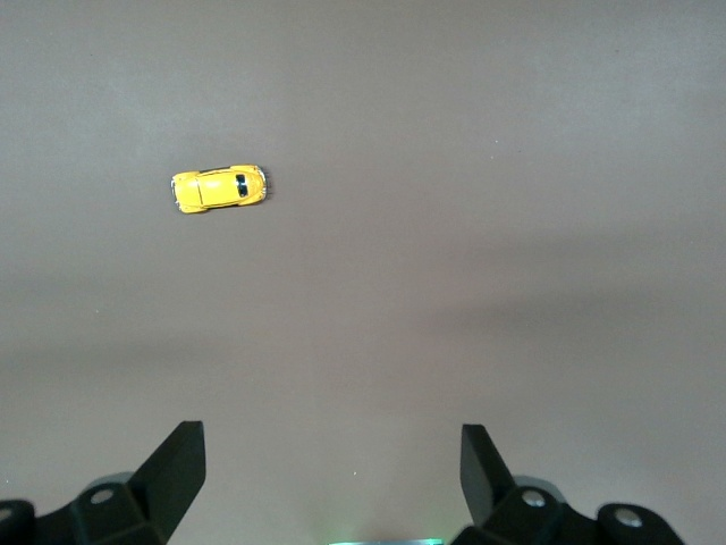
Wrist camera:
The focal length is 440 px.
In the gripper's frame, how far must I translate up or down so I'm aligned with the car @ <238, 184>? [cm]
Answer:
Up 12.2 centimetres
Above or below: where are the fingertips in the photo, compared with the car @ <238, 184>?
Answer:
Below
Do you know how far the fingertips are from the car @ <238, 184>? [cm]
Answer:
About 39.3 centimetres
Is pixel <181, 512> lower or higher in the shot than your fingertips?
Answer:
Lower
